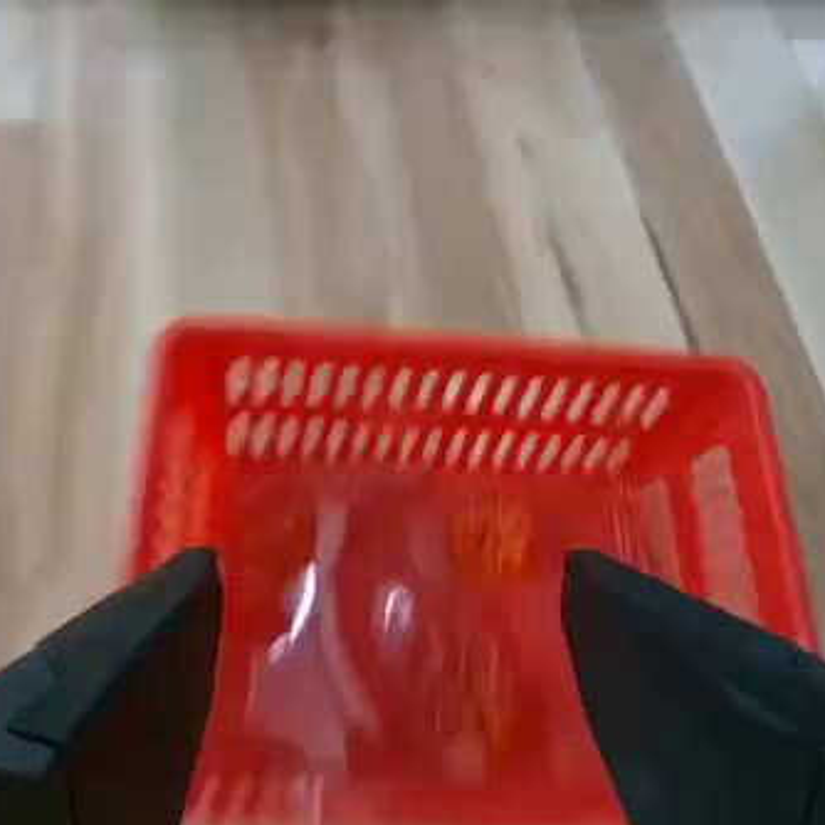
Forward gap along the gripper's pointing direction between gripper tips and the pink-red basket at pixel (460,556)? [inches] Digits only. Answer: 4.4
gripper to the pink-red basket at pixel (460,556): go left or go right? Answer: right
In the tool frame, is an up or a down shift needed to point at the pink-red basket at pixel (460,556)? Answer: down
